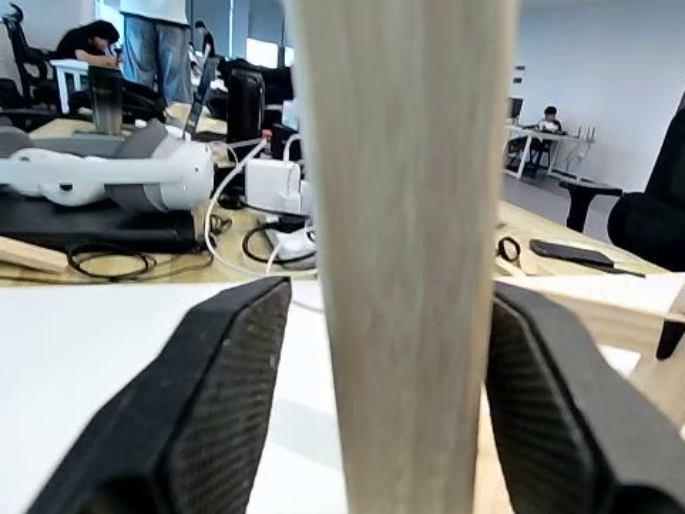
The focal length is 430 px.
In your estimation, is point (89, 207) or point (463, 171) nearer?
point (463, 171)

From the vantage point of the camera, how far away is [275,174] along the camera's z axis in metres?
0.640

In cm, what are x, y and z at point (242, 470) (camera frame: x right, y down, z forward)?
(-1.7, 3.8, 7.7)

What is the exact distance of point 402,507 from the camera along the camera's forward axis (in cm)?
8.5

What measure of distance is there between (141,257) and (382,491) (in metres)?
0.528

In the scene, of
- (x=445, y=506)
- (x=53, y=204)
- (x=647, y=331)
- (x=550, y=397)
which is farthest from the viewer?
(x=53, y=204)

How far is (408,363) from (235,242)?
0.587m

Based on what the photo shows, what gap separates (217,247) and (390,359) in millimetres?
565

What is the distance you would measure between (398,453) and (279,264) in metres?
0.498

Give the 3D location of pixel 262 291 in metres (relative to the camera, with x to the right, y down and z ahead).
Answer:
(-0.016, 0.007, 0.091)

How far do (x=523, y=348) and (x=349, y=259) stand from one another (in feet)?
0.106

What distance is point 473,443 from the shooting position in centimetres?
7.8

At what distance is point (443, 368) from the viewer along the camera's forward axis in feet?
0.238

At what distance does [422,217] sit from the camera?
0.213 feet

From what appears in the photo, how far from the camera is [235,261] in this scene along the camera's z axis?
0.576 m

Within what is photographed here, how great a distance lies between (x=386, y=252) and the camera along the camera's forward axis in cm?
6.7

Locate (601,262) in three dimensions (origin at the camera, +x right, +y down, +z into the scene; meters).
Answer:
(0.484, 0.010, 0.766)

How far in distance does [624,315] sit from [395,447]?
0.214m

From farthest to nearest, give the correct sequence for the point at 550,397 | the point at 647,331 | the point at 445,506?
the point at 647,331
the point at 445,506
the point at 550,397

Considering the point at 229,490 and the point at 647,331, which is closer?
the point at 229,490

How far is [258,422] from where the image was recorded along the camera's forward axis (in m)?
0.085

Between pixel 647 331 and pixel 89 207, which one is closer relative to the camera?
pixel 647 331

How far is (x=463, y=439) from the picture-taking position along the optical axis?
77 mm
